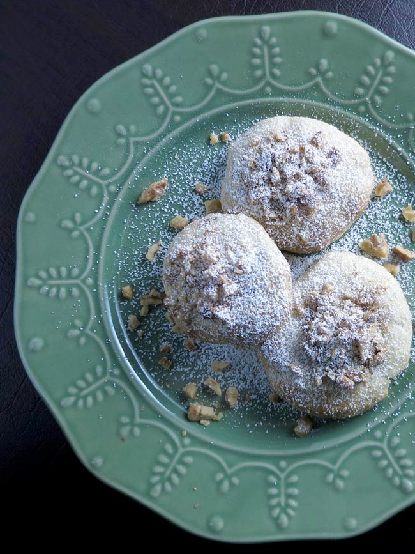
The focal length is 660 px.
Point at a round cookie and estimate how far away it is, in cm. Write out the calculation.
Pixel: (340, 338)
Edges: (307, 413), (375, 262)
Apparent size = sqrt((375 - 307)**2 + (413 - 262)**2) = 166 px
Actual size ~ 6.7 cm
Depth = focal length * actual size / apparent size = 660 * 6.7 / 166 = 26.6 cm
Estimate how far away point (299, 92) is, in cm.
29.6
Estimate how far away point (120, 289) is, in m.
0.295
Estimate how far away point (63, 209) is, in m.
0.290
